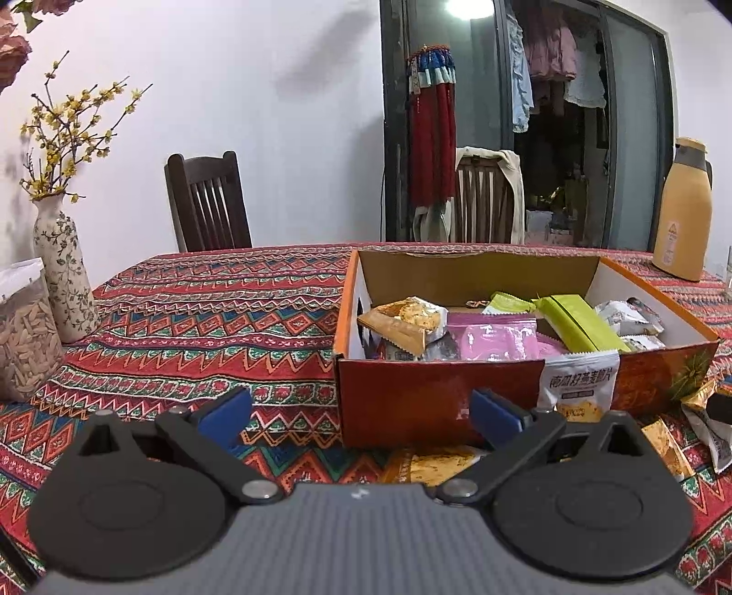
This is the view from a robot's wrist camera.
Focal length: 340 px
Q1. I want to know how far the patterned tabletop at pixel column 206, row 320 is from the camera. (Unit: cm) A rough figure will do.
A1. Looking through the camera, the patterned tabletop at pixel column 206, row 320 is about 38 centimeters away.

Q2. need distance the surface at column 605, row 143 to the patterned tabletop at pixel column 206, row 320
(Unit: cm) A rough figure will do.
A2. Taking depth into account, the surface at column 605, row 143 and the patterned tabletop at pixel column 206, row 320 are 386 centimeters apart.

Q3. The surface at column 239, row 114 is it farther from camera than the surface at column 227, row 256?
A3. Yes.

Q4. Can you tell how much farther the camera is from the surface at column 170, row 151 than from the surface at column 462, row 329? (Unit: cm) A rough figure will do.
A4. The offset in depth of the surface at column 170, row 151 relative to the surface at column 462, row 329 is 46 centimeters.

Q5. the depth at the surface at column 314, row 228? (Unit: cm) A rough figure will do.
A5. The distance from the camera to the surface at column 314, row 228 comes out to 189 centimeters.

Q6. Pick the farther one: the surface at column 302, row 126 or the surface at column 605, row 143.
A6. Of the surface at column 302, row 126 and the surface at column 605, row 143, the one sitting further away is the surface at column 605, row 143.

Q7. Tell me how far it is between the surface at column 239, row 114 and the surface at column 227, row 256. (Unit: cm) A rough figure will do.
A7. The distance separating the surface at column 239, row 114 and the surface at column 227, row 256 is roughly 84 centimeters.

